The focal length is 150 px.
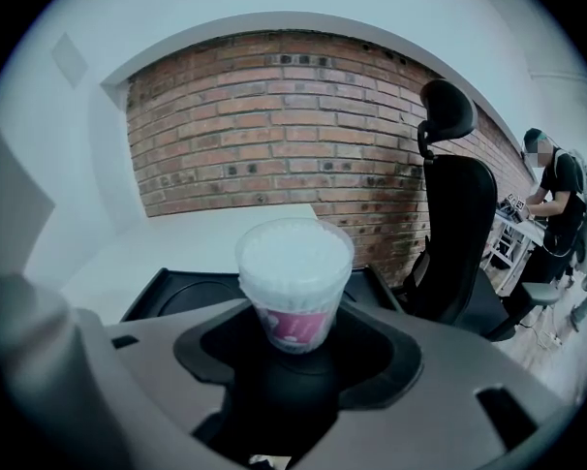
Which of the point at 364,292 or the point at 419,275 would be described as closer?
the point at 364,292

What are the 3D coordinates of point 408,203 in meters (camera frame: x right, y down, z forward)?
(0.583, -0.154, 0.617)

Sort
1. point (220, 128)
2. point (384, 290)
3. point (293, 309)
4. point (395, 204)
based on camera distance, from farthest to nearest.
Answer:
point (395, 204)
point (220, 128)
point (384, 290)
point (293, 309)

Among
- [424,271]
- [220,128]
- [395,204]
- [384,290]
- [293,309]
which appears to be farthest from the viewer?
[395,204]

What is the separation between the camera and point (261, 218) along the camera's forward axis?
474 mm

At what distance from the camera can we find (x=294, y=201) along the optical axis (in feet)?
1.908

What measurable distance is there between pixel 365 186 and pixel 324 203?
19.9cm

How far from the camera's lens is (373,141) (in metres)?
0.479

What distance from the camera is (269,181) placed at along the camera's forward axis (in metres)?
0.539

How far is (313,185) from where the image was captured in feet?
1.824

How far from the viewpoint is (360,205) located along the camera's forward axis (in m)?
0.609

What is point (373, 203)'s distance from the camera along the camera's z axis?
60.5 cm

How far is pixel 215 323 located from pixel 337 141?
0.608 metres

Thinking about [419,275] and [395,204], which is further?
[395,204]

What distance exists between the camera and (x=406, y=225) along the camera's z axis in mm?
676

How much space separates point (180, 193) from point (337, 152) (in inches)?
26.18

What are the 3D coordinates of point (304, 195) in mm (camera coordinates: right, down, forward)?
(44, -160, 573)

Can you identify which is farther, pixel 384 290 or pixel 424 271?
pixel 424 271

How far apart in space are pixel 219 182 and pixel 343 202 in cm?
51.5

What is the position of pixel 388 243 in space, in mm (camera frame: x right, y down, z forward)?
(529, 52, 724)

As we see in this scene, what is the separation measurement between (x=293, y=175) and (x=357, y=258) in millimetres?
543

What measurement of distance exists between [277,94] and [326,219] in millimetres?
528

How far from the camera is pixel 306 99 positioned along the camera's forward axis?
0.401m
